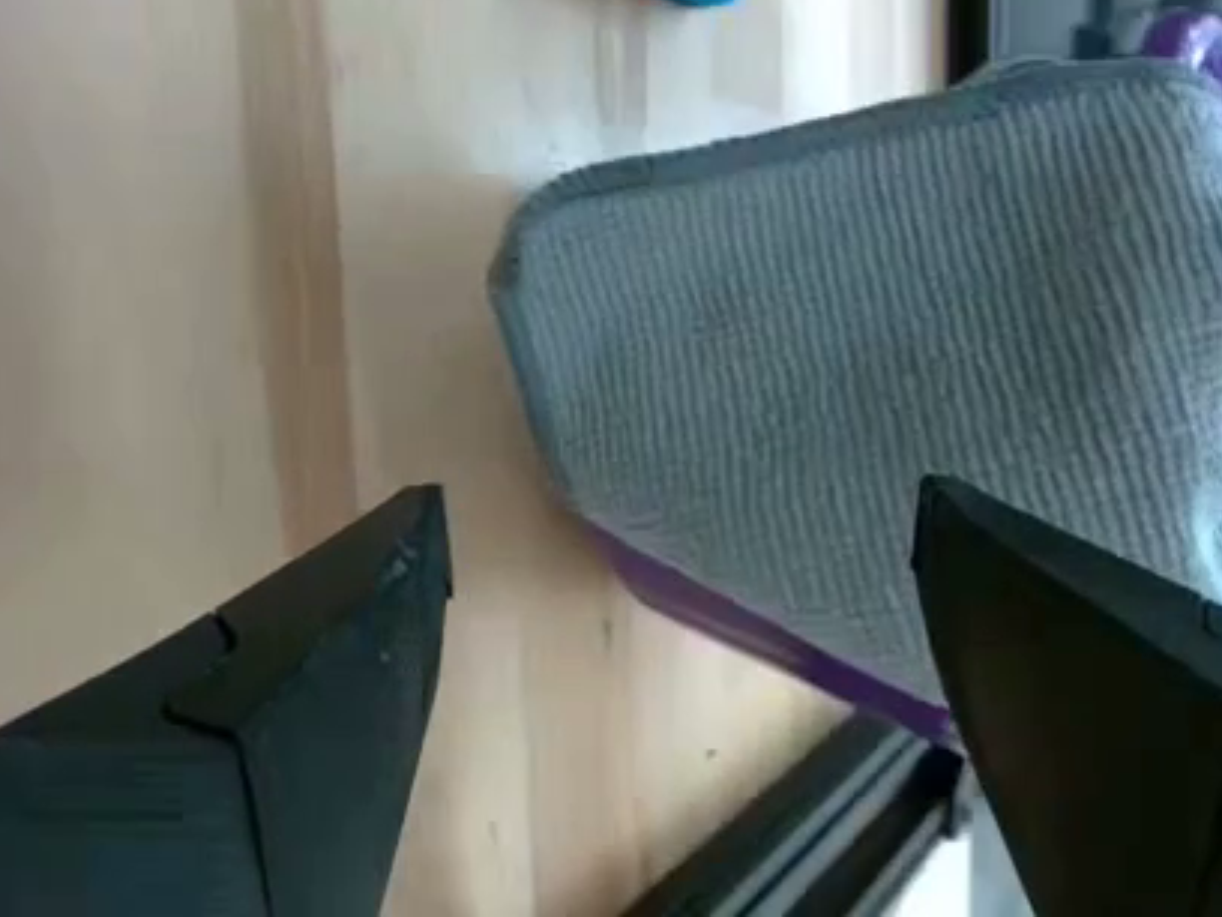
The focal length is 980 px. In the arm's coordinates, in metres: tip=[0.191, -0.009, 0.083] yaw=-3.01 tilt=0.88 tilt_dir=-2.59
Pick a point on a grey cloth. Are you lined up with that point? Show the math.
Grey cloth: at (915, 364)
Where the gripper would land if lowered straight down: (223, 454)
Error right in the picture ≈ 0.039 m
Error up in the picture ≈ 0.019 m
Picture right, in the arm's axes = (cos(yaw), sin(yaw)) = (cos(-3.01), sin(-3.01)) = (-0.991, -0.131)
Picture up, in the arm's axes = (-sin(yaw), cos(yaw)) = (0.131, -0.991)
Move = error right × picture right + error up × picture up = 0.039 × (-0.991, -0.131) + 0.019 × (0.131, -0.991) = (-0.036, -0.024) m
Goal = tip + move = (0.191, -0.009) + (-0.036, -0.024) = (0.155, -0.033) m
Length of the move = √((-0.036)² + (-0.024)²) = 0.043 m
Lined up (within 0.02 m)? 0.043 ≥ 0.02, so no
